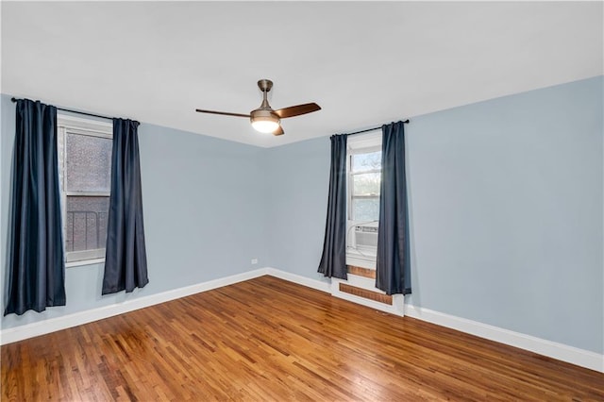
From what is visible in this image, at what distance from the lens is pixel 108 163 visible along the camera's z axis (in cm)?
364

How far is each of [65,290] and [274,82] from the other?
3492mm

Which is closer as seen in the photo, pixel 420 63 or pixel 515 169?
pixel 420 63

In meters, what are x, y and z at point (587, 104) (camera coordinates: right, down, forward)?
(2.70, -0.92, 2.49)

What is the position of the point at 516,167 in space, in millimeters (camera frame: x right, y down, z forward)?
(2313, -361, 2838)

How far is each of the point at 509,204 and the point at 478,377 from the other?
177 centimetres

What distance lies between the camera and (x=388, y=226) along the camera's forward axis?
3.65 m

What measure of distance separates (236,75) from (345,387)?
290 centimetres

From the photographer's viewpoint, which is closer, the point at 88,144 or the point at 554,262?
the point at 554,262

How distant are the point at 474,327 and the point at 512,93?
265 centimetres

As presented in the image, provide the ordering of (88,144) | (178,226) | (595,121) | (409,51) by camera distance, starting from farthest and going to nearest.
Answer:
1. (178,226)
2. (88,144)
3. (595,121)
4. (409,51)

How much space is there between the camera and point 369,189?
4.18 m

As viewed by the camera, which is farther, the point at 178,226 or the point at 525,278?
the point at 178,226

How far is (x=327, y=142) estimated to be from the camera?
4.62 metres

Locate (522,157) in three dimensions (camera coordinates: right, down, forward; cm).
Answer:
(235, -47, 281)

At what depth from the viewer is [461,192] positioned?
3195 millimetres

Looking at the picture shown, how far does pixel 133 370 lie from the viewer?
7.93 ft

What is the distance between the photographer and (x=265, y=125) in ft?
8.67

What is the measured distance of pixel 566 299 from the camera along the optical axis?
8.44 ft

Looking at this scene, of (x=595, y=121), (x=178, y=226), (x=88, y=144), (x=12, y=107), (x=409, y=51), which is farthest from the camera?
(x=178, y=226)

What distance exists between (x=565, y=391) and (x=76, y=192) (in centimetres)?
547

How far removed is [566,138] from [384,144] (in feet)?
6.07

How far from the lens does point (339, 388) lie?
7.18 feet
